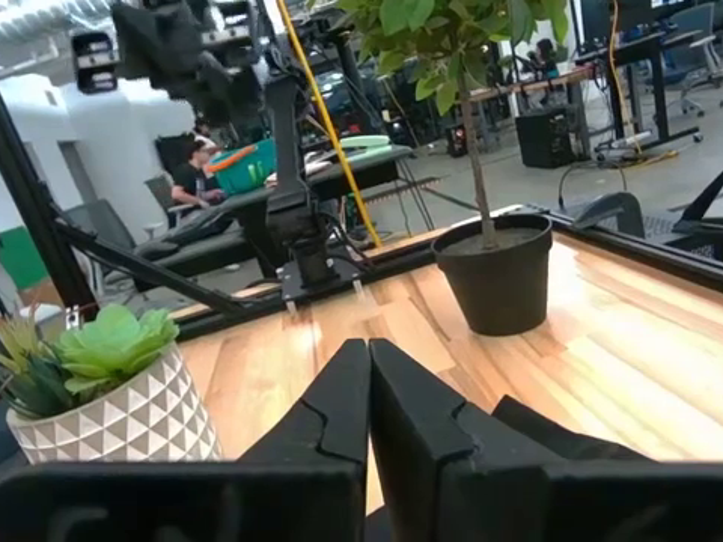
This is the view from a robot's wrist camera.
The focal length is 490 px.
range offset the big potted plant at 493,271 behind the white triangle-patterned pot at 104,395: 0.144 meters
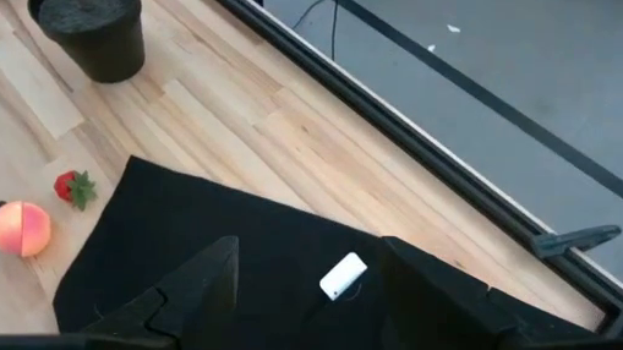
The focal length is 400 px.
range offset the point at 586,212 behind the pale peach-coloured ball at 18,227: 1.108 meters
